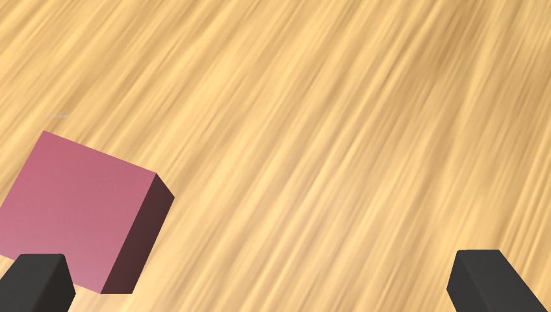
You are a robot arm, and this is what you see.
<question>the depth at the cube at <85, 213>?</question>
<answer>About 119 mm</answer>
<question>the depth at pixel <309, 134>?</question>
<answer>About 165 mm</answer>
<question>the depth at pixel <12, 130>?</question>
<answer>About 158 mm</answer>
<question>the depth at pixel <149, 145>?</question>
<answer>About 160 mm</answer>
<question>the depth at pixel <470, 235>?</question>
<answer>About 158 mm</answer>
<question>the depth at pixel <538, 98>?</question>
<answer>About 175 mm</answer>
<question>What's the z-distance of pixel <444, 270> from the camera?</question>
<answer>About 154 mm</answer>
